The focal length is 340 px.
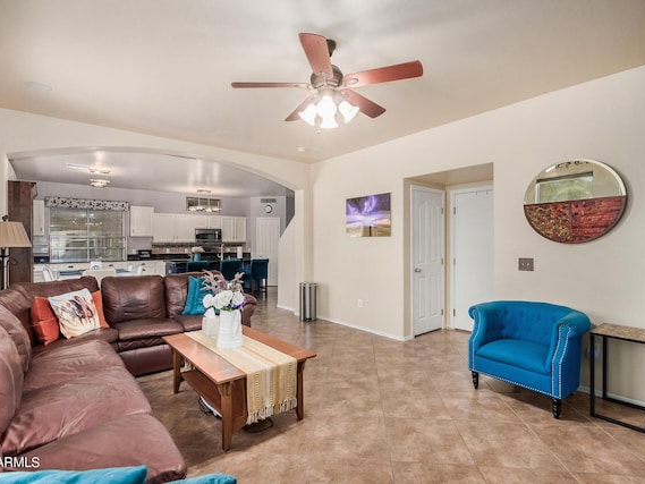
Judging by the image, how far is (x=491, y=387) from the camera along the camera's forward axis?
3.03 meters

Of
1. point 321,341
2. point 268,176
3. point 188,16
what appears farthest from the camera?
point 268,176

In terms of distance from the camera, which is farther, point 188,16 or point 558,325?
point 558,325

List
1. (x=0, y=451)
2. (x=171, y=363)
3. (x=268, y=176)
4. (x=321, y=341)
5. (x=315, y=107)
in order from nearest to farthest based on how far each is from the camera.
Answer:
(x=0, y=451)
(x=315, y=107)
(x=171, y=363)
(x=321, y=341)
(x=268, y=176)

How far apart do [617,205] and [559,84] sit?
44.7 inches

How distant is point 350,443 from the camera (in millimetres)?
2185

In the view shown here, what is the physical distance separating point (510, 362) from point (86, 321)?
3708mm

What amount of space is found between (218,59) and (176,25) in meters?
0.42

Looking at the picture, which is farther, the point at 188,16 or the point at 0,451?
the point at 188,16

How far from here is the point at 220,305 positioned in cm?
249

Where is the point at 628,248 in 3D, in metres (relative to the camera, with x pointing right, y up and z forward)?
(2.46, -0.06, 2.71)

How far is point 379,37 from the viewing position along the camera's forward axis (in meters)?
2.21

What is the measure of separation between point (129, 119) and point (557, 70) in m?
4.08

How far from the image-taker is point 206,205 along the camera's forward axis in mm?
9084

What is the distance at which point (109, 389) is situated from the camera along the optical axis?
186cm

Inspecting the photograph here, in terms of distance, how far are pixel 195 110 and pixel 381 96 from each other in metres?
1.85

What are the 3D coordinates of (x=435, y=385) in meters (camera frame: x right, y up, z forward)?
(1.02, -1.30, 3.04)

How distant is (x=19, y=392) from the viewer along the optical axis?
1.71 metres

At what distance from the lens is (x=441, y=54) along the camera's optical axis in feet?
7.94

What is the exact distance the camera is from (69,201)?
7.37 metres

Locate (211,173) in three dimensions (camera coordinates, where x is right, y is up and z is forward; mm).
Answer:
(-2129, 1303, 6477)

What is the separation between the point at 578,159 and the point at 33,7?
4.06 meters

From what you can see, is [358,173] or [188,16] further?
[358,173]
